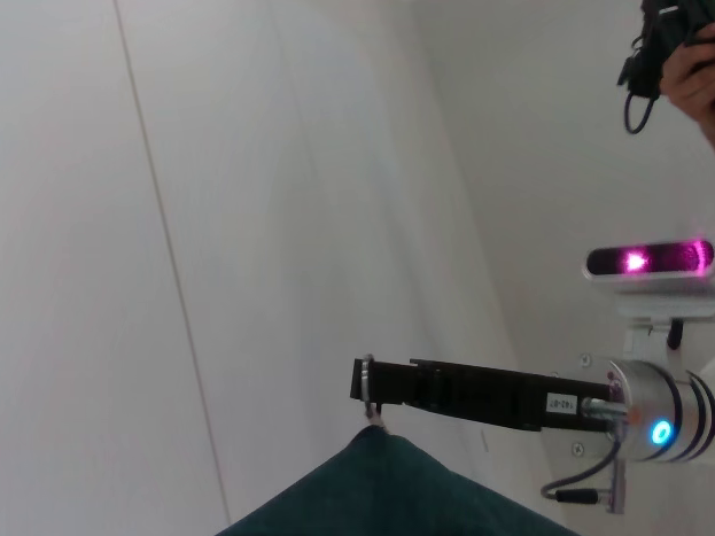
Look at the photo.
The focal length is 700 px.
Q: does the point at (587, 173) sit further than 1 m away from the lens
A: yes
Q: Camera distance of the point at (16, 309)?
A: Depth: 0.529 m.
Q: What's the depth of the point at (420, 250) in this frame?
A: 1.297 m.
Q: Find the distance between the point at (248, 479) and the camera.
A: Around 0.694 m.
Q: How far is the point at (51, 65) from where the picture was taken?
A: About 0.636 m.
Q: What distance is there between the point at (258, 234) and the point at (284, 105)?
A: Roughly 0.249 m.
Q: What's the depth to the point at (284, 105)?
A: It's roughly 1.001 m from the lens.
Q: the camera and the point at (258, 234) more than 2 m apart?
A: no
